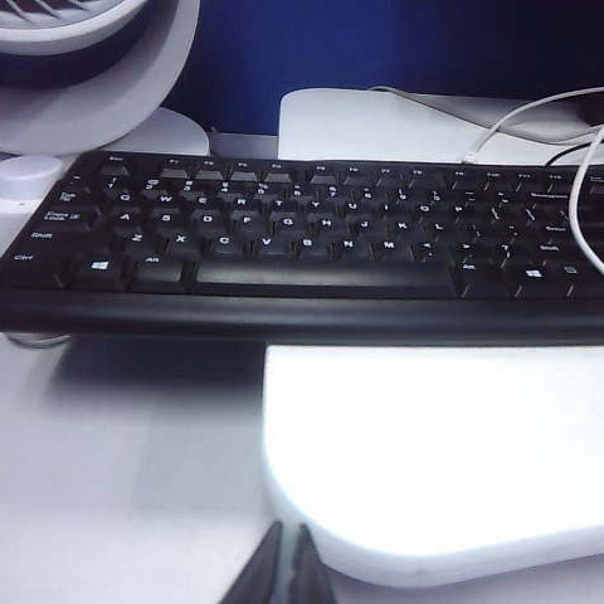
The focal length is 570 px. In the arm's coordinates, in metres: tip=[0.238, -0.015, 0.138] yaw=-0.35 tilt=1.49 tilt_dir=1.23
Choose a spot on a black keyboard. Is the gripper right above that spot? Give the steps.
Black keyboard: at (357, 252)
Going straight down, the gripper lands: below the picture
Gap right in the picture ≈ 0.013 m
Gap up in the picture ≈ 0.159 m
Picture right, in the arm's axes = (cos(yaw), sin(yaw)) = (cos(-0.35), sin(-0.35)) = (0.939, -0.343)
Picture up, in the arm's axes = (-sin(yaw), cos(yaw)) = (0.343, 0.939)
Move = gap right * picture right + gap up * picture up = 0.013 * (0.939, -0.343) + 0.159 * (0.343, 0.939) = (0.067, 0.145) m
Target = tip + move = (0.238, -0.015) + (0.067, 0.145) = (0.305, 0.130) m
Length of the move = sqrt(0.067^2 + 0.145^2) = 0.160 m
Lined up (within 0.02 m)? 0.160 >= 0.02, so no
